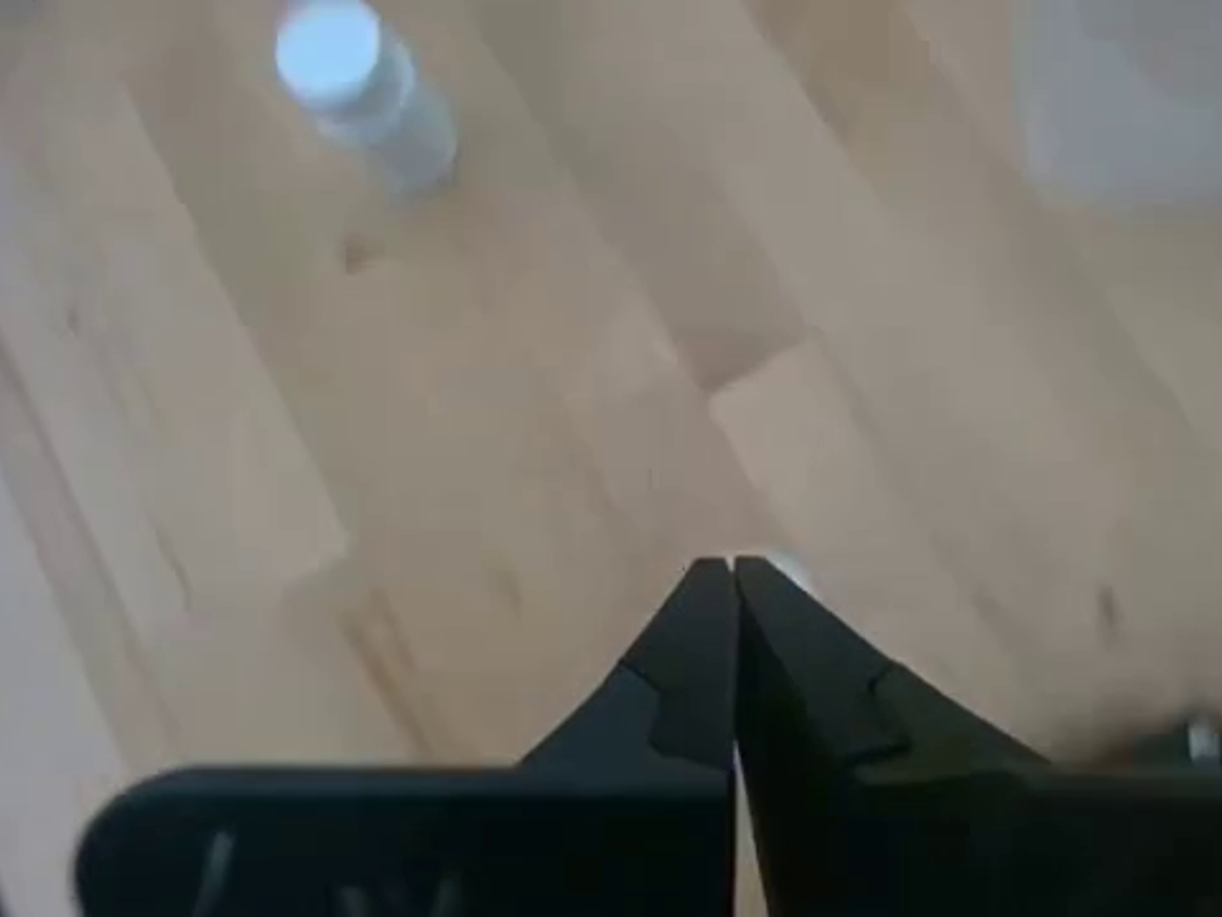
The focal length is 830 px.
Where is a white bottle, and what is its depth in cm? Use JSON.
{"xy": [347, 67], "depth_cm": 25.1}
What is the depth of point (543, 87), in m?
0.311
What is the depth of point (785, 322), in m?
0.297
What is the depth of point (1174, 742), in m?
0.252
